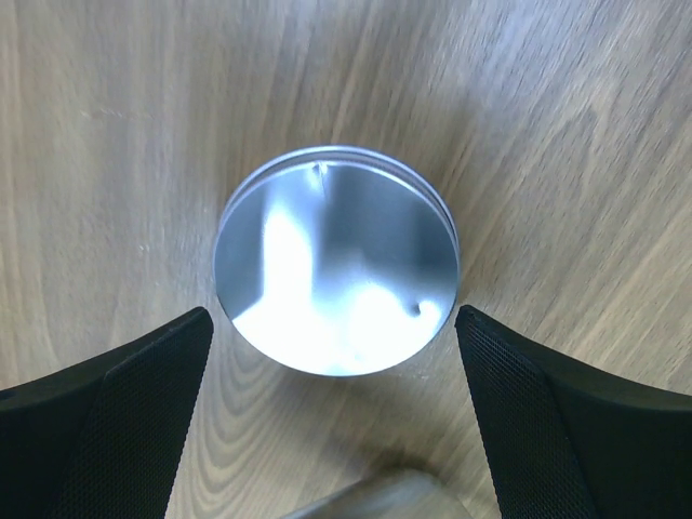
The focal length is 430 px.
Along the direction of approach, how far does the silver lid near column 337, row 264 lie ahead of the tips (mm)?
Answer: about 6 millimetres
